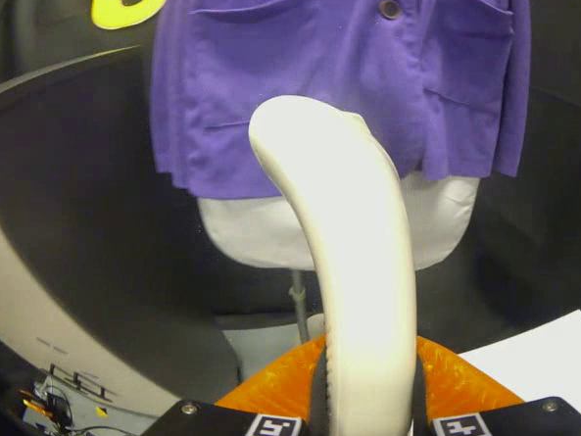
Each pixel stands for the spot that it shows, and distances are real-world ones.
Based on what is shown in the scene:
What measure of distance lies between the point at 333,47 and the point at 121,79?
28.6 cm

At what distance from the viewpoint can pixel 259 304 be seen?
126.0 centimetres

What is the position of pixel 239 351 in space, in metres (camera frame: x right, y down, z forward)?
(-0.232, 0.607, 1.184)

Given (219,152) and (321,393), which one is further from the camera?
(219,152)

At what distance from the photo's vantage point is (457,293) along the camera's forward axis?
89.2 centimetres

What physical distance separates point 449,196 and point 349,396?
295 mm

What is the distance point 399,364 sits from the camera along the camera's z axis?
9.8 cm

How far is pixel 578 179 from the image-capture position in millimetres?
474

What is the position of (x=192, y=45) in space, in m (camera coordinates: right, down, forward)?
(-0.109, -0.188, 0.265)

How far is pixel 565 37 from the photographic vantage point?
405mm

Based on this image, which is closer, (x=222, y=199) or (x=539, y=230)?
(x=222, y=199)

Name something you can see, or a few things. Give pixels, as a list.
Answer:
- white garment steamer (350,266)

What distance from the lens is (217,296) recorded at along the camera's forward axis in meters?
1.205

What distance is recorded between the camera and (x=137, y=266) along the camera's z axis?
0.486 metres

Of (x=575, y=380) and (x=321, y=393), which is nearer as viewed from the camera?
(x=321, y=393)

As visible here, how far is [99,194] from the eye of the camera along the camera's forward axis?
36.6 centimetres

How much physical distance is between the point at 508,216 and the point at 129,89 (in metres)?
0.909

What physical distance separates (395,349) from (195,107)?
0.968 feet
